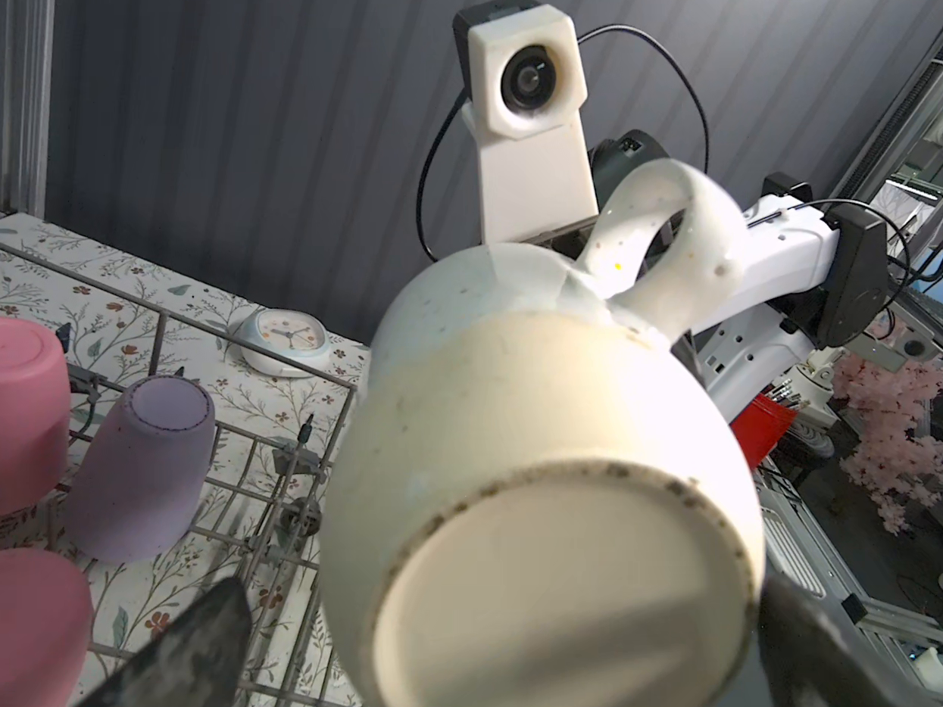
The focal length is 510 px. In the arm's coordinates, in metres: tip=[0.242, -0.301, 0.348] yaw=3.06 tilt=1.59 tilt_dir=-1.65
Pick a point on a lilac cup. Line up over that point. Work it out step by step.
Lilac cup: at (144, 472)
Spot straight below the gripper: (497, 607)
Offset right in the picture ~ -0.154 m
Offset up in the picture ~ 0.185 m
Picture right, in the arm's axes = (cos(yaw), sin(yaw)) = (cos(3.06), sin(3.06)) = (-0.997, 0.082)
Picture up, in the arm's axes = (-sin(yaw), cos(yaw)) = (-0.082, -0.997)
Move = offset right * picture right + offset up * picture up = -0.154 * (-0.997, 0.082) + 0.185 * (-0.082, -0.997) = (0.138, -0.197) m
Goal = tip + move = (0.242, -0.301) + (0.138, -0.197) = (0.380, -0.498) m
Distance to move = sqrt(0.138**2 + (-0.197)**2) = 0.241 m
Lined up before moving (within 0.02 m)? 0.241 >= 0.02, so no
